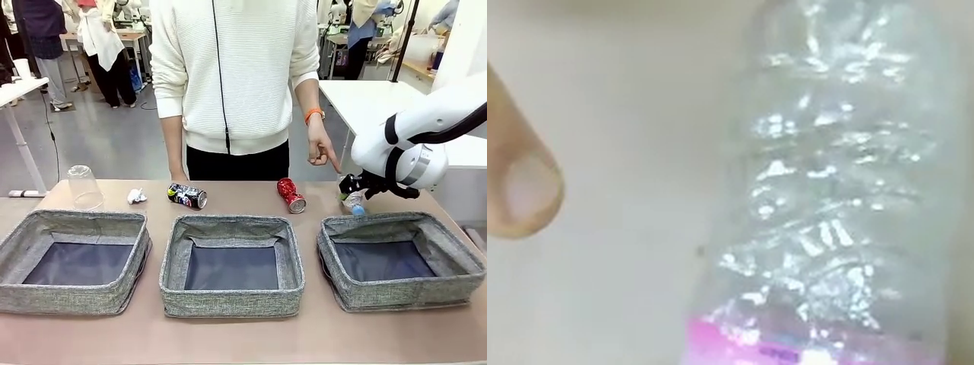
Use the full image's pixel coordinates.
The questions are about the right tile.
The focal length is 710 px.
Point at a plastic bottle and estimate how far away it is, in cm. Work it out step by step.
Position in the image: (820, 251)
Edges: (692, 308), (943, 355)
Size in pixels = sqrt((943 - 692)^2 + (355 - 308)^2) = 255 px
True size ≈ 5.1 cm
Depth = focal length * true size / size in pixels = 710 * 5.1 / 255 = 14.2 cm
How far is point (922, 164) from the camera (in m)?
0.131
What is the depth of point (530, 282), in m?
0.187
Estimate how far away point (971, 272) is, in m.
0.171
